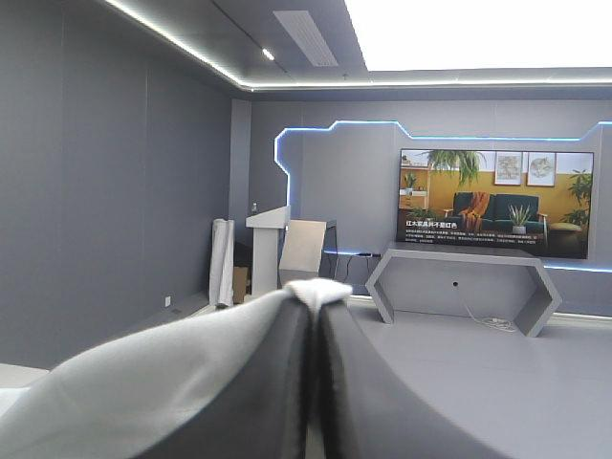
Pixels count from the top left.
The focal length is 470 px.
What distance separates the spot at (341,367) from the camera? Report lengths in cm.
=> Somewhere near 8.5 cm.
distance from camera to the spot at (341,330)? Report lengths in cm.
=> About 9.9 cm.
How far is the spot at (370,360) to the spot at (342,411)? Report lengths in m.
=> Best guess: 0.017 m.
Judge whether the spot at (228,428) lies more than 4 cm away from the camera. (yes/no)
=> yes
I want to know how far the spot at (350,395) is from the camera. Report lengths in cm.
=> Around 7.6 cm.
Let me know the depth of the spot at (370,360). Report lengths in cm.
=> The spot at (370,360) sits about 8.8 cm away.
